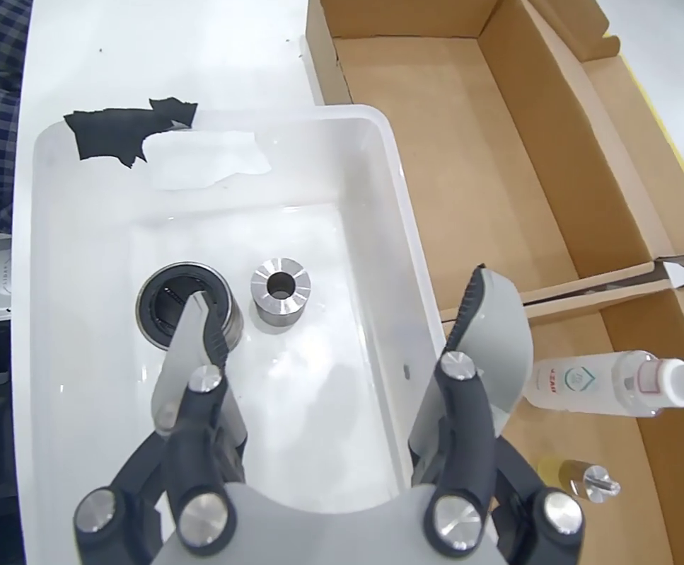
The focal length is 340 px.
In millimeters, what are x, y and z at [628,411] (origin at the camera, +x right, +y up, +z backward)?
(171, -77, -190)

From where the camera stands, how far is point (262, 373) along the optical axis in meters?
0.247

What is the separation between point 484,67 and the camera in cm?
37.1

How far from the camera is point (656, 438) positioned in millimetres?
269

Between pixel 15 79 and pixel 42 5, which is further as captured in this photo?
pixel 15 79

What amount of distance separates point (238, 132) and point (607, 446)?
1.234 ft

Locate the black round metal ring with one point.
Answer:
(149, 310)

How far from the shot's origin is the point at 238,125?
7.67 inches

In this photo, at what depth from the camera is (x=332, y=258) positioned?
28.0 cm

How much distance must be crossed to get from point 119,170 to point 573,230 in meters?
0.373

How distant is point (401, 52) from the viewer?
356mm

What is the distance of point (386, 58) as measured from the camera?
1.147ft

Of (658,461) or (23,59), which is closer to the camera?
(658,461)

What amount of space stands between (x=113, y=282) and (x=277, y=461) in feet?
0.566

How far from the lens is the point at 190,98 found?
0.301 metres

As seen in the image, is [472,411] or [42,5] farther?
[42,5]

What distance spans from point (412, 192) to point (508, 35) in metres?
0.213

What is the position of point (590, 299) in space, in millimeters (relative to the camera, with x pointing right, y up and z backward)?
(175, -11, -232)
